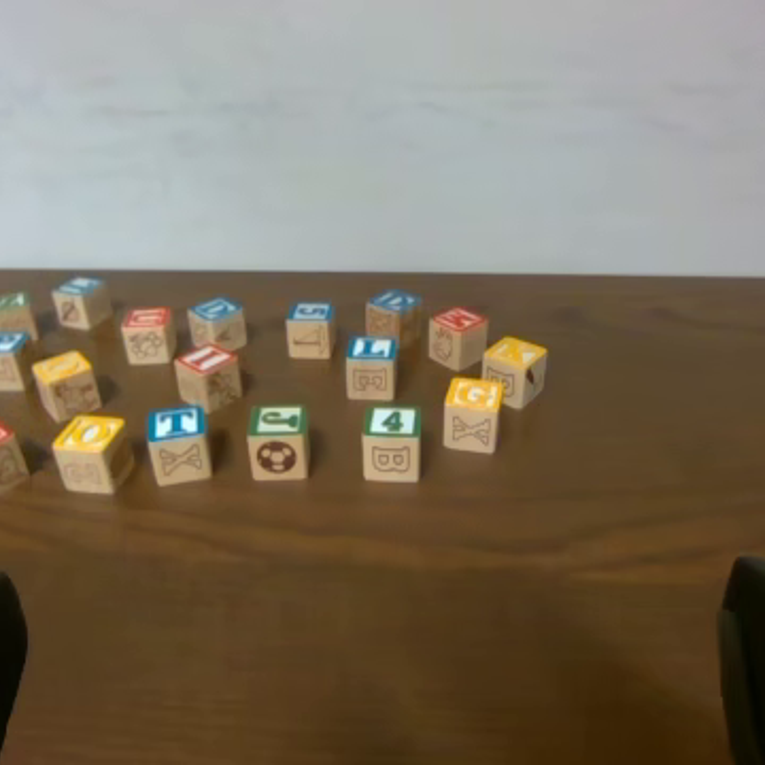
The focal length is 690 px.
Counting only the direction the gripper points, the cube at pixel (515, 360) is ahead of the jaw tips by 31.8 cm.
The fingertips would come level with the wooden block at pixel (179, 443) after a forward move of 24.6 cm.
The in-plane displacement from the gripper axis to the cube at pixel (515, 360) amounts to 9.4 cm right and 9.3 cm down.
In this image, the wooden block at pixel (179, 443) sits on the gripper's left.
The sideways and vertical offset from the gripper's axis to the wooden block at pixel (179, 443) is 9.6 cm left and 11.1 cm down.
